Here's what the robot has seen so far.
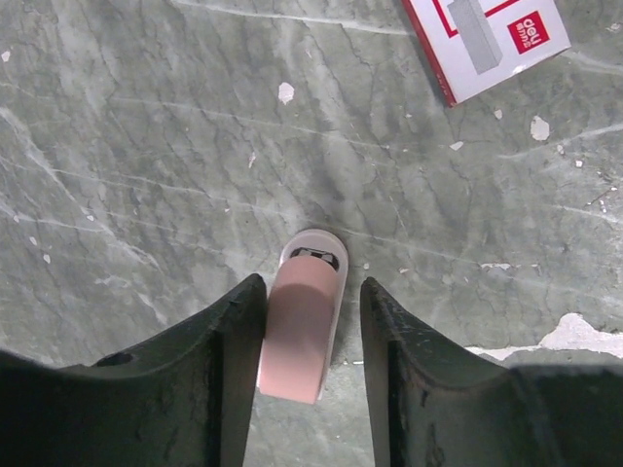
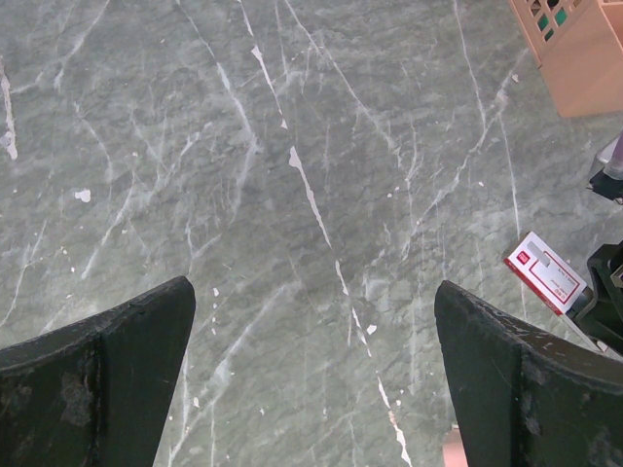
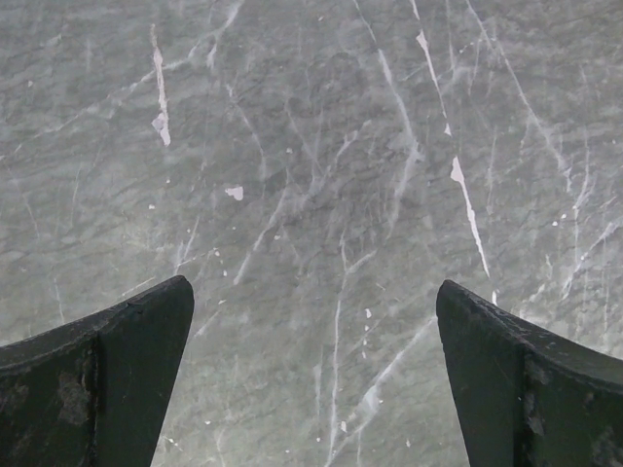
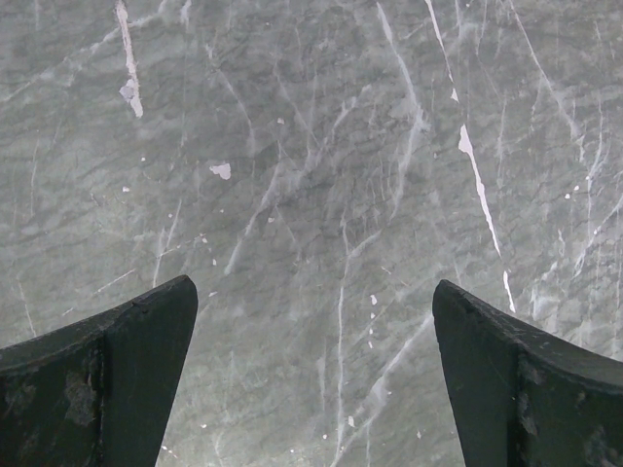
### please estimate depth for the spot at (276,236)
28.8 centimeters

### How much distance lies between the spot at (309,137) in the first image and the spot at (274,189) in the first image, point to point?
2.5 centimeters

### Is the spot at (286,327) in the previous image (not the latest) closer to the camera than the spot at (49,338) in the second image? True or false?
false

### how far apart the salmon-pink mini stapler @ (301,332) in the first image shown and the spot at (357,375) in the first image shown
6.8 centimeters

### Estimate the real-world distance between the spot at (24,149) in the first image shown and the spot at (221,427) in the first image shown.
18.0 centimeters

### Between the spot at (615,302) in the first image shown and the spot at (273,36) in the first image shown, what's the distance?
16.4 centimeters

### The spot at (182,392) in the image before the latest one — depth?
29.8 centimeters

